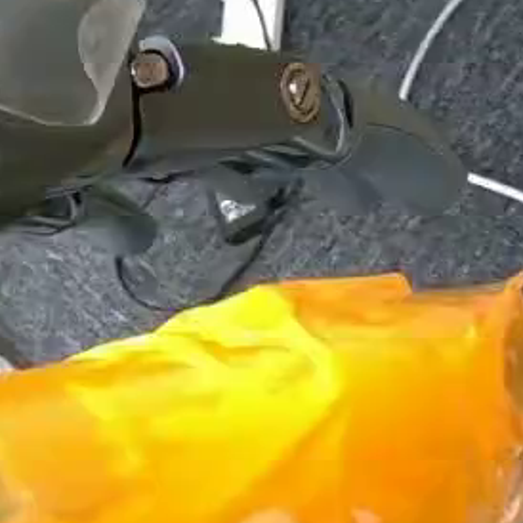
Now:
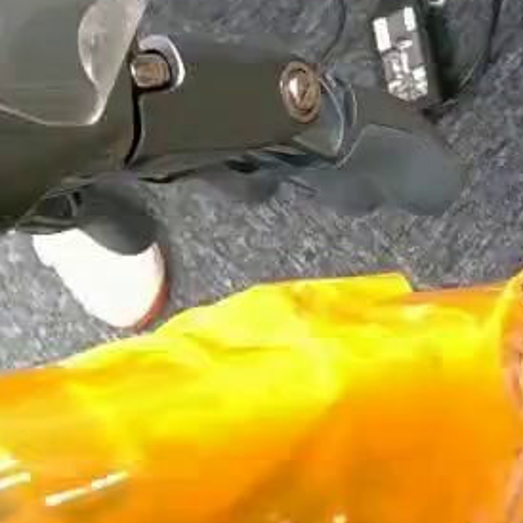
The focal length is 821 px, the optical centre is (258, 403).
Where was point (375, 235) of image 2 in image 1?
hidden
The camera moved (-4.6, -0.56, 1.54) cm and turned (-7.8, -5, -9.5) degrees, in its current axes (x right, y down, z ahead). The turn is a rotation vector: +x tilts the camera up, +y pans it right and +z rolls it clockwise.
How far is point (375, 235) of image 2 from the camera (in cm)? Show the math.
Match in image 1: hidden, so can't triangulate
Depth ≈ 72.5 cm
